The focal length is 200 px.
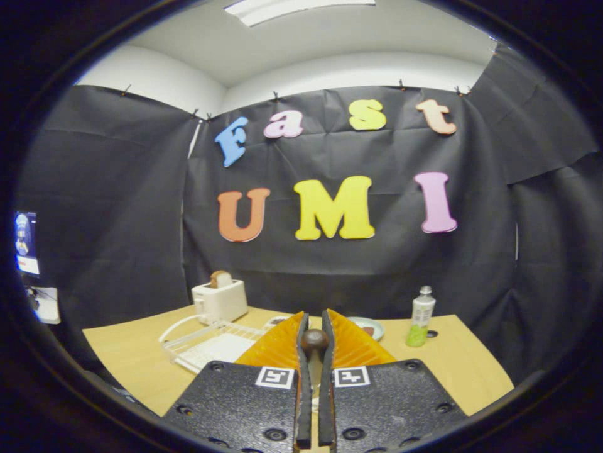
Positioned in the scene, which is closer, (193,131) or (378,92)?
(378,92)

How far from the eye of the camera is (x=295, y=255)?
2.993 ft

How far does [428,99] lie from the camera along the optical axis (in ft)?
2.364

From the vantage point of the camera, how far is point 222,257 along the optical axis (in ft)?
3.344

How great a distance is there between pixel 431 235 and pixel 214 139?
53.04 inches

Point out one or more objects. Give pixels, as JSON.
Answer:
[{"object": "table", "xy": [122, 352]}, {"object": "spoon", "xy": [315, 343]}]

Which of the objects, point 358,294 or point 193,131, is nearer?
point 358,294

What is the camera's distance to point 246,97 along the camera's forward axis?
1.167m

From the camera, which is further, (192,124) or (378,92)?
(192,124)

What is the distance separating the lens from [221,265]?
1.013 m

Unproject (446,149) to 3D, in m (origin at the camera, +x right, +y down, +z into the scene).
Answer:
(0.674, -0.428, 0.701)

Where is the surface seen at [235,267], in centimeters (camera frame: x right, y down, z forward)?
(-34.9, 24.2, 101.3)

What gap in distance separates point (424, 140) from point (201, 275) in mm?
1412

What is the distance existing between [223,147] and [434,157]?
1.131 metres

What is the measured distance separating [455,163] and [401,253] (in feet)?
1.832

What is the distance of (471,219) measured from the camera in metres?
0.656

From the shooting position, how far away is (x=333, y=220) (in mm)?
871

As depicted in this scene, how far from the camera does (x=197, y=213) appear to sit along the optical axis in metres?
1.018
